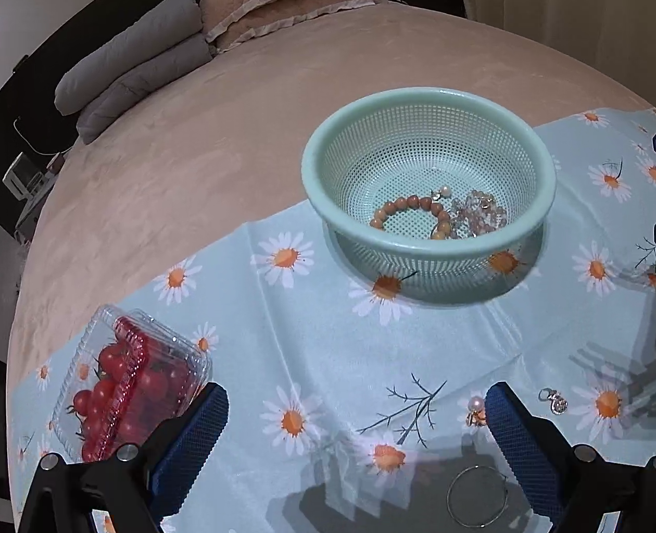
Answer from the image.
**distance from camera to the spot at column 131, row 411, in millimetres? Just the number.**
205

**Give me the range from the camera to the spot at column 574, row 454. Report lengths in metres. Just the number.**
0.05

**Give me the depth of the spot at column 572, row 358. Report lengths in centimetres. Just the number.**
19

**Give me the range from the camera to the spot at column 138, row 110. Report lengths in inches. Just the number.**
34

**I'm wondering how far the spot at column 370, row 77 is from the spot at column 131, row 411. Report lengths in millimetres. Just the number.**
577

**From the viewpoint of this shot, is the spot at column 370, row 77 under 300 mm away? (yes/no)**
No

